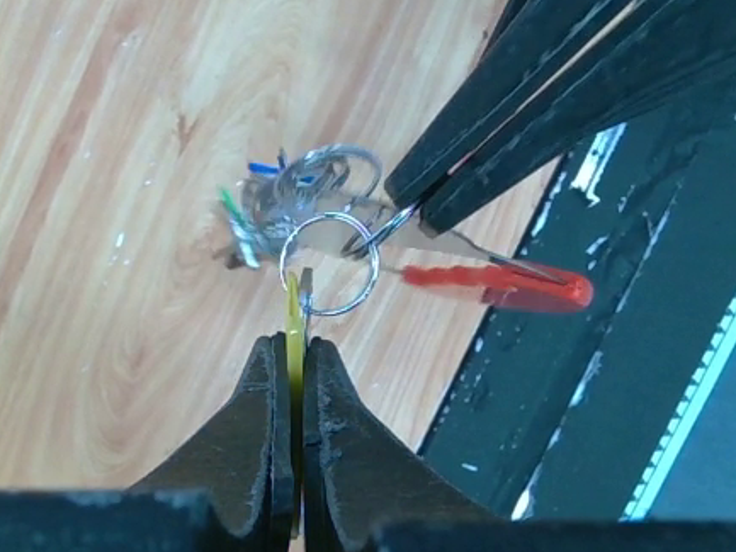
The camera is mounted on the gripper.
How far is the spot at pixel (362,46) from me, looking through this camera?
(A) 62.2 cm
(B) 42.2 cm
(B) 42.2 cm

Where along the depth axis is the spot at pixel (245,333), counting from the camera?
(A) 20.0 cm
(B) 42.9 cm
(B) 42.9 cm

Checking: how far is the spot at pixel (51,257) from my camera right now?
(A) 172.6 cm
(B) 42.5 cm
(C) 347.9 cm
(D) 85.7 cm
(B) 42.5 cm

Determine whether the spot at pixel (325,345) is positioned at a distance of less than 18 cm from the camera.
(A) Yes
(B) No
(A) Yes

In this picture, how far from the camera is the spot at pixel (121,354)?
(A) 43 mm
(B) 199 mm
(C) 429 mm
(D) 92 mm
(C) 429 mm

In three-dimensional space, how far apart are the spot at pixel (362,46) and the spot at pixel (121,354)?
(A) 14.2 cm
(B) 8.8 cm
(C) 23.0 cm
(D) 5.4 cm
(C) 23.0 cm

